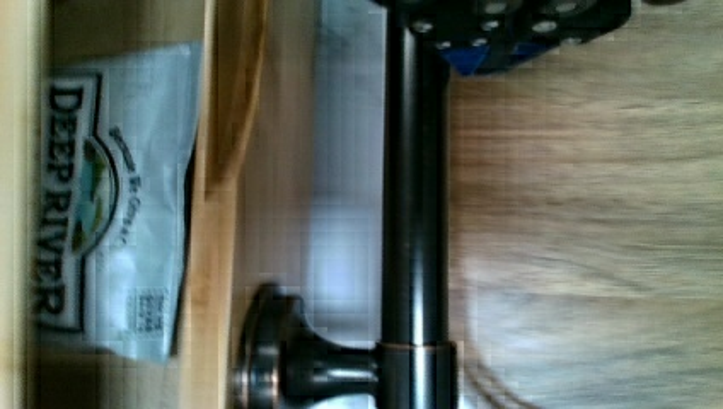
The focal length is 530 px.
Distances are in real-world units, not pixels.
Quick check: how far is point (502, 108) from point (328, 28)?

9.0 cm.

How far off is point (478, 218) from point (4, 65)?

18.1 cm.

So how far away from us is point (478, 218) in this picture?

23.7 cm.

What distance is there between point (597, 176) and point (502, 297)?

6.9 cm.

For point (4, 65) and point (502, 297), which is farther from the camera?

Point (502, 297).

